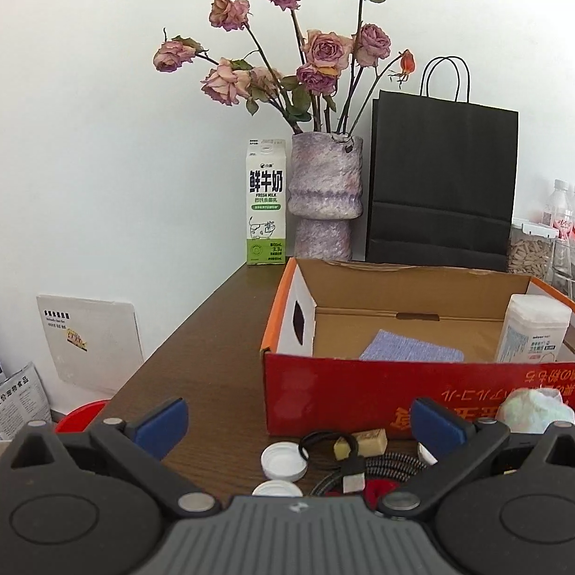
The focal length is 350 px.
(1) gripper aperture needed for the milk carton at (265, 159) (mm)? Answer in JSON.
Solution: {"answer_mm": 69}
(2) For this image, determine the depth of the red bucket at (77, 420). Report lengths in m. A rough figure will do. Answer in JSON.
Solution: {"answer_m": 0.84}
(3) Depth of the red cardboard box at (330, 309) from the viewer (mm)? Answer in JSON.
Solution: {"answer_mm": 436}
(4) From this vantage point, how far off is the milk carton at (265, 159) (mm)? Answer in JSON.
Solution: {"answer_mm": 568}
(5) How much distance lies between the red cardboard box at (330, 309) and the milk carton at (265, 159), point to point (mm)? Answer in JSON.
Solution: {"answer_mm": 312}
